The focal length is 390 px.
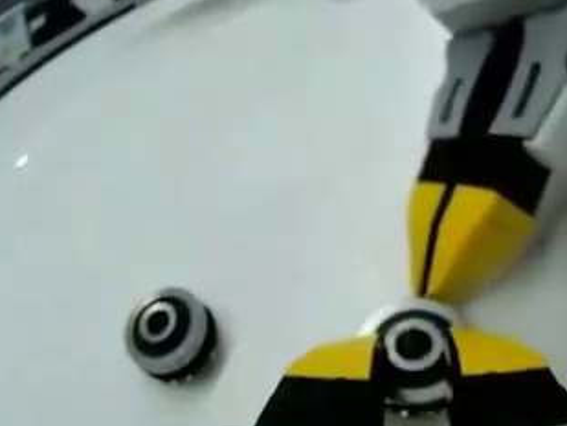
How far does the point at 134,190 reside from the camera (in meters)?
0.28

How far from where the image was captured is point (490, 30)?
0.485 feet

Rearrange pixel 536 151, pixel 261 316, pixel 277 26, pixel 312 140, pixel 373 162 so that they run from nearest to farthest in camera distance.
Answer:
pixel 536 151 < pixel 261 316 < pixel 373 162 < pixel 312 140 < pixel 277 26

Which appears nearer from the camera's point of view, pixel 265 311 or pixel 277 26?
pixel 265 311

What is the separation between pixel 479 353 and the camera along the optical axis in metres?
0.09

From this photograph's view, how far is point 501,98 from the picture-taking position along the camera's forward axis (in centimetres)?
15.0

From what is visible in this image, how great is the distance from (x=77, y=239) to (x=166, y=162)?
0.09 m

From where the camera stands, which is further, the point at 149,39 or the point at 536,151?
the point at 149,39

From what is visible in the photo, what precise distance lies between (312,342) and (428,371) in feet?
0.18

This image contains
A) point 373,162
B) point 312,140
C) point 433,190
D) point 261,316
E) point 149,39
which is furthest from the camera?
point 149,39

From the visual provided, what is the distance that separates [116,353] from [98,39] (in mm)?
954

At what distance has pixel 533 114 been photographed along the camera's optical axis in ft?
0.36

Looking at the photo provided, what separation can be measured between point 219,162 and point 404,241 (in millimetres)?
147

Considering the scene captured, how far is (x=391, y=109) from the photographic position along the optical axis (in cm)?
26.3

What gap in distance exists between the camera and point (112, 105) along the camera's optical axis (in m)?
0.43

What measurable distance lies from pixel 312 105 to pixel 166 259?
0.16 metres

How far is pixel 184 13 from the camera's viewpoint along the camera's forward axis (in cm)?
76.2

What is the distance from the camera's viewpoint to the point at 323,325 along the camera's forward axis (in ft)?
0.53

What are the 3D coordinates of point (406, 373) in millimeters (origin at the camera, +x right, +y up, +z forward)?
(36, -53, 115)

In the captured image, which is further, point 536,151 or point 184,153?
point 184,153

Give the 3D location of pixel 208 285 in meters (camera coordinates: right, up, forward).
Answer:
(-0.039, -0.036, 0.194)

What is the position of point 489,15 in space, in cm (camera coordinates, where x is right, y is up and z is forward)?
(8.6, 8.7, 13.7)

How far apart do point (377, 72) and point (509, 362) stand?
0.28 metres
